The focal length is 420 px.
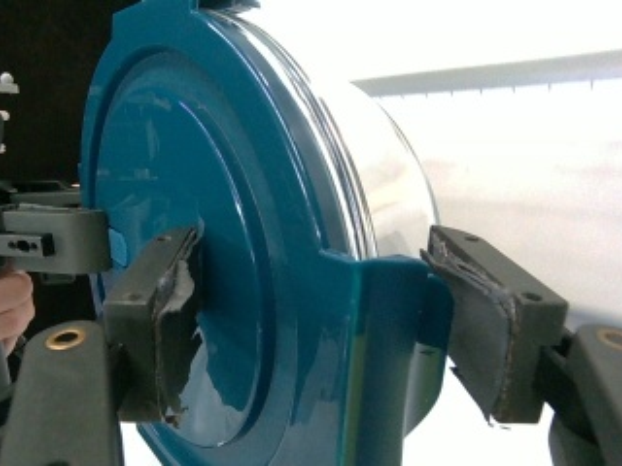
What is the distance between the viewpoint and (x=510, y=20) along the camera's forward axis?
1.268 feet

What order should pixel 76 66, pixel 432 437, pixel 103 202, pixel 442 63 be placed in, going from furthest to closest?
pixel 76 66 > pixel 442 63 > pixel 432 437 > pixel 103 202

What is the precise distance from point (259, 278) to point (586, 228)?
10.90 inches

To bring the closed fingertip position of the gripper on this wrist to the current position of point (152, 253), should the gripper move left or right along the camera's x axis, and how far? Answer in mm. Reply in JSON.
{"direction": "left", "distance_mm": 32}

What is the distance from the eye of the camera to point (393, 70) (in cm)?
46.1

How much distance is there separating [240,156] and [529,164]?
1.002ft

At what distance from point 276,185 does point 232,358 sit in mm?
43

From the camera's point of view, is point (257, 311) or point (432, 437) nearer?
point (257, 311)

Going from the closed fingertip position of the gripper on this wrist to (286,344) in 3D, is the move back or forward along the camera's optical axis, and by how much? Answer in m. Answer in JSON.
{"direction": "back", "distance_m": 0.031}

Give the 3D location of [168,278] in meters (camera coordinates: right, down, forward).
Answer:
(-0.027, 0.008, 0.076)

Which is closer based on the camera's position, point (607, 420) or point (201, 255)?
point (607, 420)

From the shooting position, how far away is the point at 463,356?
85 mm

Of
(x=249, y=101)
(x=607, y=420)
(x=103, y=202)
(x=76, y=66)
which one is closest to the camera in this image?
(x=607, y=420)

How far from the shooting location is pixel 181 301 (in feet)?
0.252

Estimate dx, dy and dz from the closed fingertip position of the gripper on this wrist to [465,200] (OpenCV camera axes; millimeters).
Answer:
(121, -34, 230)

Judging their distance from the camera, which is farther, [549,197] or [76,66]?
[76,66]

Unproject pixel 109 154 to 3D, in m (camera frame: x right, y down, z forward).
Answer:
(-0.079, -0.031, 0.160)

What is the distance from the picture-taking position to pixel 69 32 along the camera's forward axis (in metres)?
0.992

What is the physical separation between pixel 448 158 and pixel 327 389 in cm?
33.4

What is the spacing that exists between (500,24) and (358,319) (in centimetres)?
41.4

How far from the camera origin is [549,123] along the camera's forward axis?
1.119ft

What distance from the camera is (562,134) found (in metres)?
0.330

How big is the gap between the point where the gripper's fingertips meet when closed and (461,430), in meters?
0.221

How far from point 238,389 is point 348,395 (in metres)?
0.035

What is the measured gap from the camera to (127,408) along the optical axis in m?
0.070

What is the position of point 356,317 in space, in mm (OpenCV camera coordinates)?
(7, 13, 68)

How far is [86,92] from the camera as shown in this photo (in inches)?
41.72
